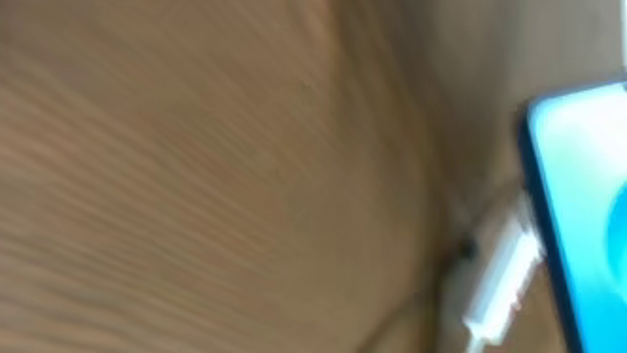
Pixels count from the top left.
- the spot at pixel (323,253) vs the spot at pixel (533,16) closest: spot at pixel (323,253)
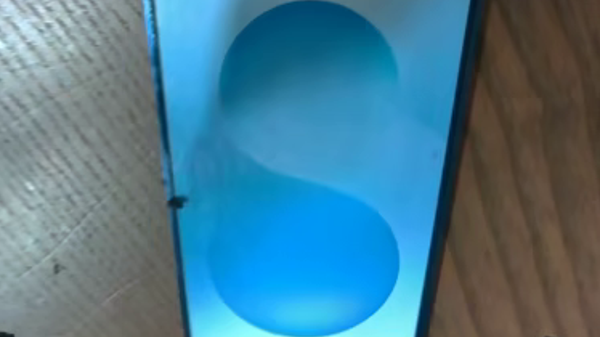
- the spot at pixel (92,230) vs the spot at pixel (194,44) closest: spot at pixel (194,44)
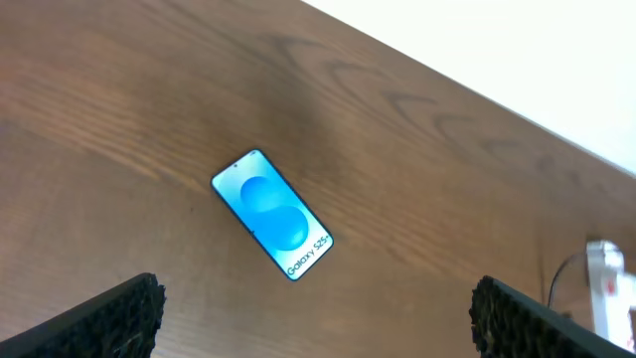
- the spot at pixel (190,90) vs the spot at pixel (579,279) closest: spot at pixel (190,90)
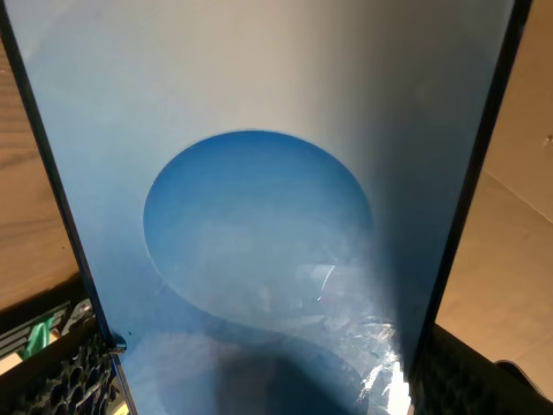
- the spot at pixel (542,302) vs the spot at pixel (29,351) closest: spot at pixel (29,351)
